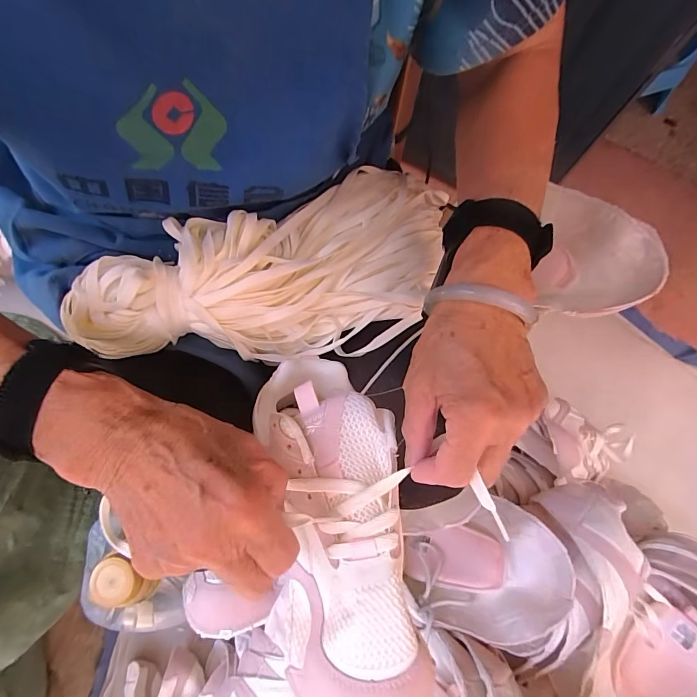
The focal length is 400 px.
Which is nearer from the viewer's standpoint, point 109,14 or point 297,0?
point 109,14

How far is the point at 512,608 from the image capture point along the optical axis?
43.7 centimetres

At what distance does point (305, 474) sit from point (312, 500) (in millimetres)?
17

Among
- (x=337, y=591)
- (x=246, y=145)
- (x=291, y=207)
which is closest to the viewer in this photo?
(x=337, y=591)

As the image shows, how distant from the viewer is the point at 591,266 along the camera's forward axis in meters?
0.399

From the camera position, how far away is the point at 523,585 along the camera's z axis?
1.461ft

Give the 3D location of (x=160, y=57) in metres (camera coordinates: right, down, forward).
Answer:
(-0.100, -0.154, 0.205)

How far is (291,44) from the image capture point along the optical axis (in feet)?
0.735

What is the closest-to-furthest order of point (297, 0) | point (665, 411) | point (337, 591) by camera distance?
point (297, 0)
point (337, 591)
point (665, 411)

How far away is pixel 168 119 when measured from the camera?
234 millimetres

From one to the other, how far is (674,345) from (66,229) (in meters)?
1.018

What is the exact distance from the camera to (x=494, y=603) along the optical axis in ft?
1.475

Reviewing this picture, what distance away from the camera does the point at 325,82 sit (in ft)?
0.802

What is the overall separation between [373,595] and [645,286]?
13.50 inches

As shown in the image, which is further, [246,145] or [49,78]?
[246,145]

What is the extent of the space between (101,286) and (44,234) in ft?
0.441

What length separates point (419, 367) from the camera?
0.240 meters

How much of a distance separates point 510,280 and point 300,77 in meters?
0.176

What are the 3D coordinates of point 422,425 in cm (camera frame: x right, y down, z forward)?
(4.4, 4.8, 24.7)

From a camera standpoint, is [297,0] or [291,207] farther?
[291,207]

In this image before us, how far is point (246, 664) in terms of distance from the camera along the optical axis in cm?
45.6

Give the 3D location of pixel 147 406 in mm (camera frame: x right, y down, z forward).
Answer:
(-107, 31, 202)

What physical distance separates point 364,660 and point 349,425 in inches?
5.03
